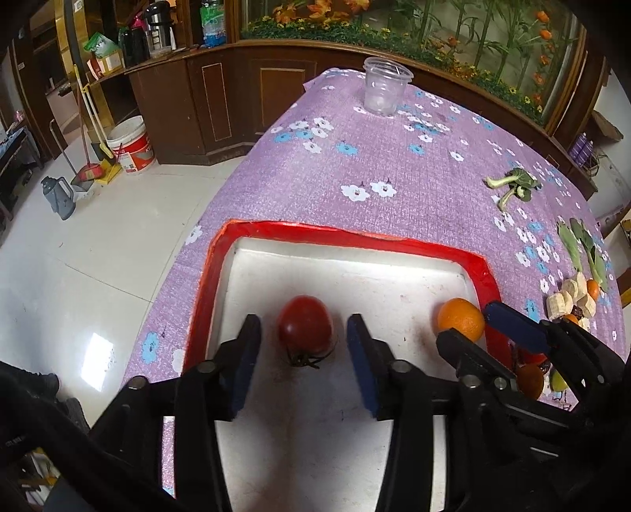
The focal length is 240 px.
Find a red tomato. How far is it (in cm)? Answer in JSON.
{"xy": [303, 324], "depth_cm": 11.6}
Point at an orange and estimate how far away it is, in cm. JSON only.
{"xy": [456, 313], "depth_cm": 13.6}
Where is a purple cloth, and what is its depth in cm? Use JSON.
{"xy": [336, 164], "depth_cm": 24.0}
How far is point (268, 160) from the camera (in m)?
0.233
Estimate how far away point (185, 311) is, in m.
0.149
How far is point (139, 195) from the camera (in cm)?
123.8
